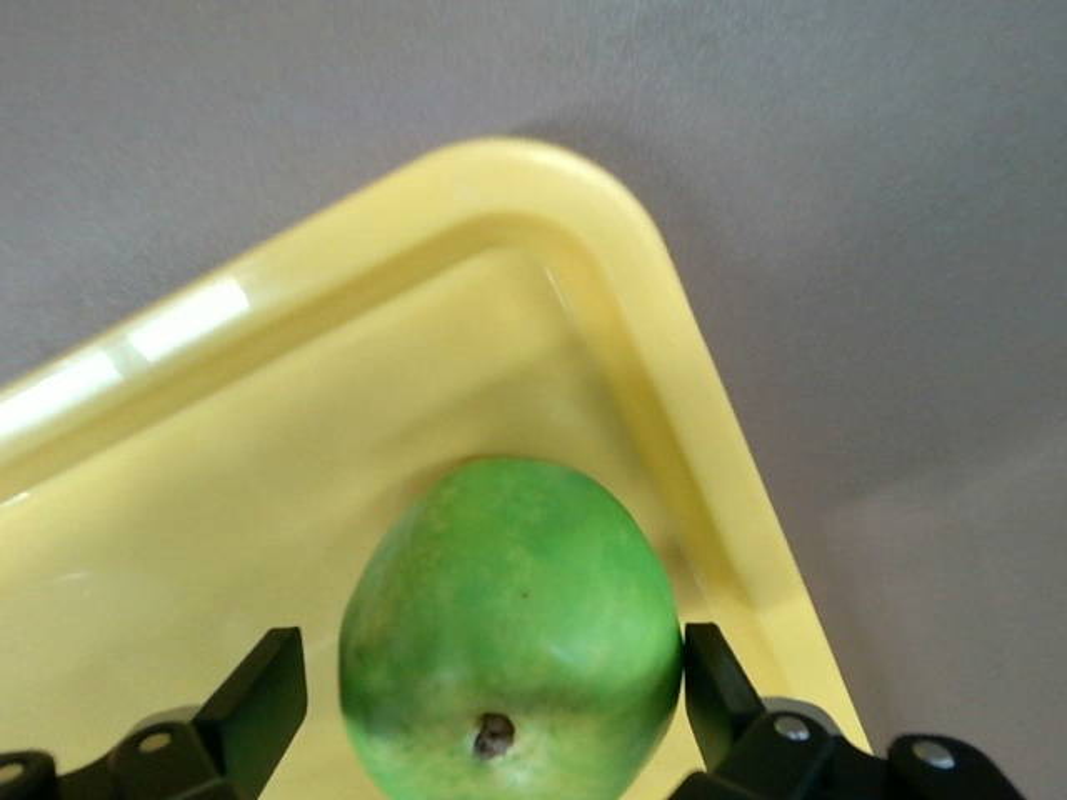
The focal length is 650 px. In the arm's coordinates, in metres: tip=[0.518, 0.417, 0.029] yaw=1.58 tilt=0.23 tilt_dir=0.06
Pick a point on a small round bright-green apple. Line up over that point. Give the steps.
Small round bright-green apple: pixel (512, 632)
Spot straight below the gripper: (494, 637)
Error right in the picture ~ 0.005 m
Error up in the picture ~ 0.027 m
Picture right, in the arm's axes = (cos(yaw), sin(yaw)) = (cos(1.58), sin(1.58)) = (-0.009, 1.000)
Picture up, in the arm's axes = (-sin(yaw), cos(yaw)) = (-1.000, -0.009)
Move = error right * picture right + error up * picture up = 0.005 * (-0.009, 1.000) + 0.027 * (-1.000, -0.009) = (-0.027, 0.005) m
Target = tip + move = (0.518, 0.417) + (-0.027, 0.005) = (0.491, 0.422) m
Distance to move = sqrt((-0.027)**2 + 0.005**2) = 0.027 m
Lined up already (within 0.02 m)? 0.027 >= 0.02, so no
